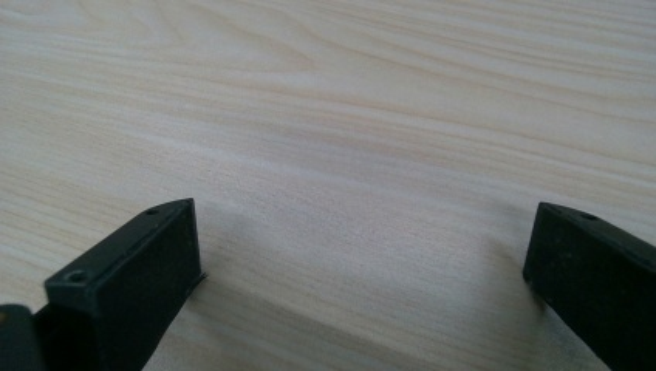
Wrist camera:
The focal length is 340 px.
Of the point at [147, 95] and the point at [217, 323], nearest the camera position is the point at [217, 323].
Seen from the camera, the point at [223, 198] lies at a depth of 110 mm.
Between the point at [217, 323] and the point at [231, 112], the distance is 73 mm.
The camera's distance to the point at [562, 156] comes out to 117 mm.
